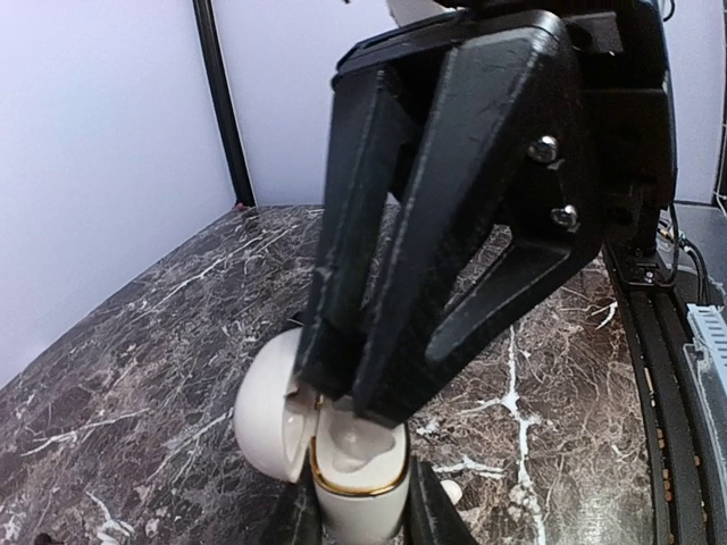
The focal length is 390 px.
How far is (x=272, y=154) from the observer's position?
0.828 meters

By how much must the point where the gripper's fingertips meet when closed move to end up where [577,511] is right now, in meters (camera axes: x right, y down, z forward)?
(0.139, 0.096, 0.095)

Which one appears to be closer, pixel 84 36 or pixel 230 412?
pixel 230 412

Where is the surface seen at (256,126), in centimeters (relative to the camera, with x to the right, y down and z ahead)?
(-21.8, -32.8, 80.6)

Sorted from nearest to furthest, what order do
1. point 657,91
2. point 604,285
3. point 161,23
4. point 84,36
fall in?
point 657,91
point 604,285
point 84,36
point 161,23

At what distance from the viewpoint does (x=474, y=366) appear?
1.053ft

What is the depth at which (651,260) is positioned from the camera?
1.258ft

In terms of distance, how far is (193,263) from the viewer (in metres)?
0.604

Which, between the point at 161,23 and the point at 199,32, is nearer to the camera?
the point at 161,23

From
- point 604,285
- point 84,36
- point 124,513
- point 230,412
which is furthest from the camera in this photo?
point 84,36

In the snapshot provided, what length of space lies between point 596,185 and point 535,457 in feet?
0.721

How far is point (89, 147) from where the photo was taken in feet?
1.706

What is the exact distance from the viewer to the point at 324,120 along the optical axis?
74.1cm

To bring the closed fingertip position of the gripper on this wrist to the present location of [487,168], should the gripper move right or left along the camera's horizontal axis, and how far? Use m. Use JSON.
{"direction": "right", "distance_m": 0.021}

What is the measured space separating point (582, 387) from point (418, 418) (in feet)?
0.454

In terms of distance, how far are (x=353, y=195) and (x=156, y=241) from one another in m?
0.703

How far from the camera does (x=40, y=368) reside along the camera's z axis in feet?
1.313

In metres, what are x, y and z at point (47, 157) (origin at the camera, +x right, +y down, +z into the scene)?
(-0.472, -0.180, 0.451)

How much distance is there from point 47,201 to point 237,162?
1.508ft

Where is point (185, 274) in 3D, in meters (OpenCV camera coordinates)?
(-0.264, 0.000, 0.573)

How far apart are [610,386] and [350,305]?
0.292 m

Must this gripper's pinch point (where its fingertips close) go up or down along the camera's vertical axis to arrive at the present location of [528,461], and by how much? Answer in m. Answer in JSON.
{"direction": "down", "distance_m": 0.075}

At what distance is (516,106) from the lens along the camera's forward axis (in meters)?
0.060

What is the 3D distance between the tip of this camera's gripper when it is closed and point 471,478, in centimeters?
17.8

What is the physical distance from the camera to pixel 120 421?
1.027 ft

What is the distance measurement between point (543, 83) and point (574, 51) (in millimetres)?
17

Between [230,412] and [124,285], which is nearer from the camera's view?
[230,412]
